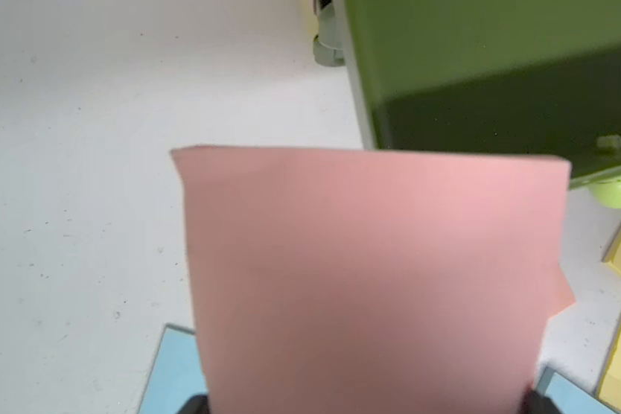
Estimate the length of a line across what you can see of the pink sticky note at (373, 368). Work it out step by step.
True size ~ 5.8 cm
Edges: (203, 368), (534, 368)
Size in the image = 534 - 203 = 331 px
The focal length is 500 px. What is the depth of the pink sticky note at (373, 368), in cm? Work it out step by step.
Distance from the camera = focal length * true size / size in the image = 500 * 5.8 / 331 = 8.8 cm
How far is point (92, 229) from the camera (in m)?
0.334
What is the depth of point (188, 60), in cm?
35.9
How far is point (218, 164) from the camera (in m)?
0.083
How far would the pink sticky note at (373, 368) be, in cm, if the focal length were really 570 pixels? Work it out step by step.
Distance from the camera = focal length * true size / size in the image = 570 * 5.8 / 331 = 10.0 cm
